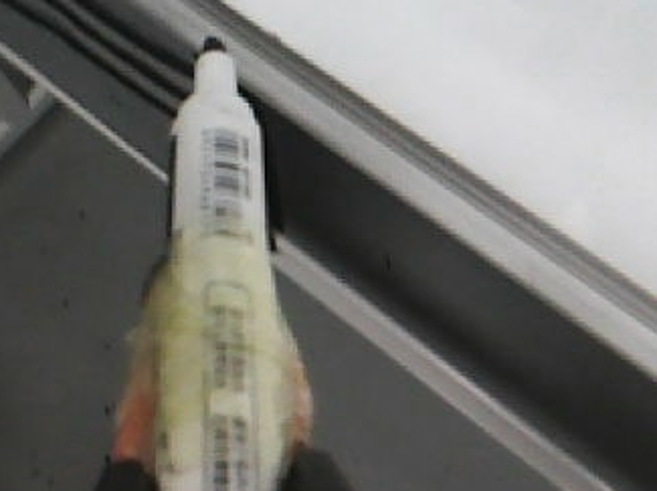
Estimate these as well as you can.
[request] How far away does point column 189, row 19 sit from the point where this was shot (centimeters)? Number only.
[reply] 30.5
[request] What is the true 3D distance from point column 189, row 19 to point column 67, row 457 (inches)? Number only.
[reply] 33.7
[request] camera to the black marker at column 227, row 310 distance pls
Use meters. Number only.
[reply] 0.124
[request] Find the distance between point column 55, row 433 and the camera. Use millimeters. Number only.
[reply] 1076
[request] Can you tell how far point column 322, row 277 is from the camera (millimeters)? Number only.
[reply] 670
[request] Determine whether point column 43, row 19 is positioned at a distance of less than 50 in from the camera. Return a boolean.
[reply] True
